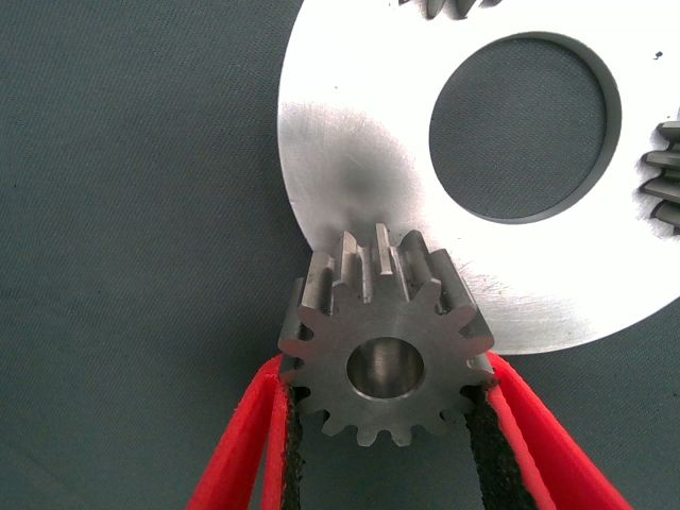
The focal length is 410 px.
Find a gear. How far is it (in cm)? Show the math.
Pixel: (386, 335)
Opposite edges: (295, 386), (468, 291)
Apparent span = sqrt((468 - 295)^2 + (386 - 291)^2) = 197 px
Real span: about 3.8 cm
Distance = focal length * real span / apparent span = 410 * 3.8 / 197 = 7.9 cm
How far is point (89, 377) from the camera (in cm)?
16.3
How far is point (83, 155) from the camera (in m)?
0.13
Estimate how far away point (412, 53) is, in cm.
10.8
